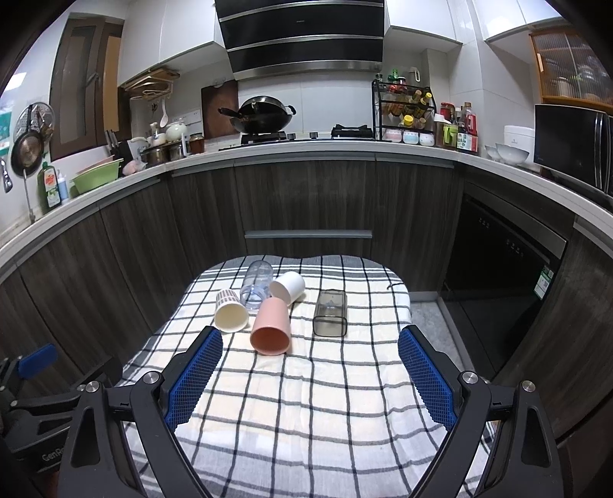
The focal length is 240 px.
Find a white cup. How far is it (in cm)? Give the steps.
Pixel: (288, 287)
Edge pixels: (278, 277), (297, 297)
Span in the image = sqrt((297 - 278)^2 + (297 - 277)^2) = 28 px
Actual span: about 6.2 cm
Distance from the camera = focal length * actual span / span in the image = 240 * 6.2 / 28 = 53.1 cm
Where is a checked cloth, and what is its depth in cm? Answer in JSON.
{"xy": [330, 417], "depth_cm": 30.5}
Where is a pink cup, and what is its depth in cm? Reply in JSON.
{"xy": [271, 334], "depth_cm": 43.4}
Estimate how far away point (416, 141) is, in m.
1.023
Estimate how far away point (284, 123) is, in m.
1.065
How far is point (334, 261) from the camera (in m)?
0.710
